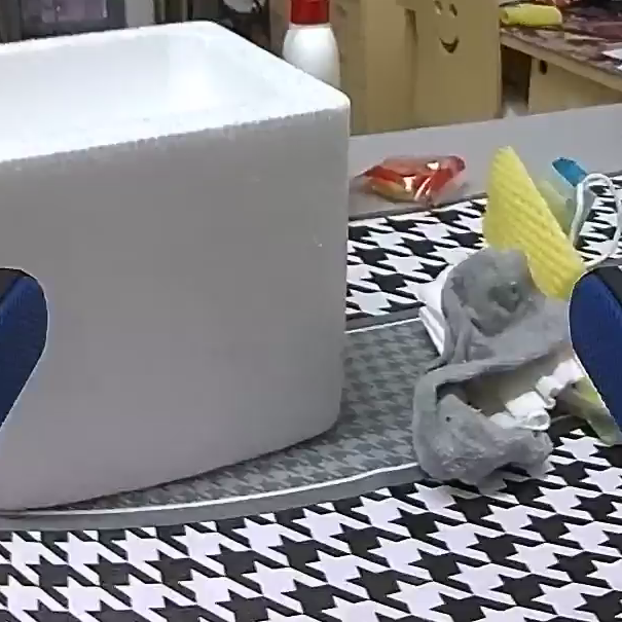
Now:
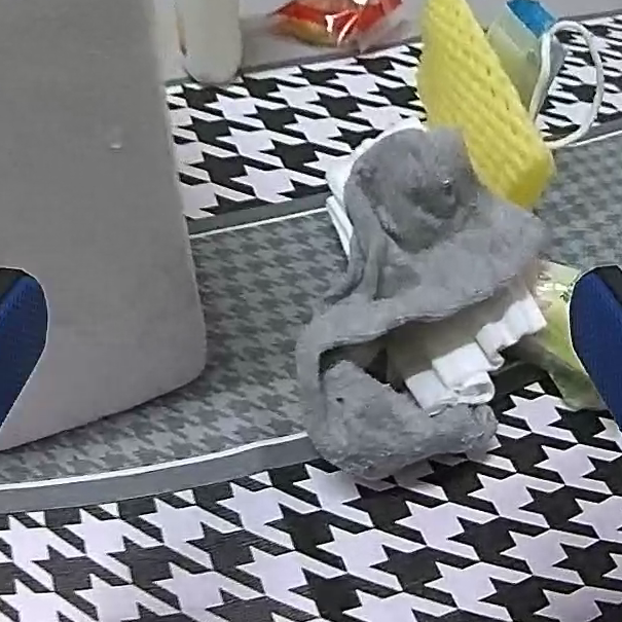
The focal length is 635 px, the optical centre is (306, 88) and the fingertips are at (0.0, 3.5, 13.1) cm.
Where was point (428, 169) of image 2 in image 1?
[501, 275]
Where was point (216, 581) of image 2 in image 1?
[353, 561]
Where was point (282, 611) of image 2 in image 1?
[403, 578]
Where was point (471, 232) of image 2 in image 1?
[529, 319]
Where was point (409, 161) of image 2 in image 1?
[488, 271]
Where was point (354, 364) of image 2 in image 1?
[457, 397]
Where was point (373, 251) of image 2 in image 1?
[462, 335]
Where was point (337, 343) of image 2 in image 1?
[447, 381]
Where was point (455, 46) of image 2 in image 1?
[513, 195]
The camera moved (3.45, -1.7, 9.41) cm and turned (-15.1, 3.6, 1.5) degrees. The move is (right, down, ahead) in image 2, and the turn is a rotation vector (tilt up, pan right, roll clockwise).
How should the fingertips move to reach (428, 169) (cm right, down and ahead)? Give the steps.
Match in image 1: (501, 275)
Lens distortion: too large to triangulate
Depth ≈ 18.1 cm
Right of the camera = (x - centre x) × depth / focal length = (428 - 306) × 18.1 / 635 = 3.5 cm
Down from the camera = (y - centre y) × depth / focal length = (169 - 88) × 18.1 / 635 = 2.3 cm
Offset = (right, down, depth) - fingertips = (3.5, 2.3, 18.1) - (0.0, 3.5, 13.1) = (3.5, -1.2, 5.0) cm
Would closing now pinch that exact spot? no
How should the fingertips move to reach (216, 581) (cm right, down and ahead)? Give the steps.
Match in image 1: (353, 561)
Lens distortion: significant, but it mostly cancels in the depth
Corrected for the turn = (353, 561) rotated by (15.1, -3.6, -1.5) degrees = (318, 338)
Shift in y = 338 - 581 = -243 px
Pixels from centre = 338 - 88 = 250 px
Depth = (focal length × move down - pixels from centre × move ahead) / shift = (635 × (-1.7) - 250 × 9.41) / (-243) = (-1079.5 - 2352.5) / (-243) = -3432 / (-243) = 14.1 cm
Right of the camera ≈ -2.6 cm
Down from the camera ≈ 14.2 cm
Offset = (right, down, depth) - fingertips = (-2.6, 14.2, 14.1) - (0.0, 3.5, 13.1) = (-2.6, 10.7, 1.0) cm
Would closing now pinch that exact spot? no
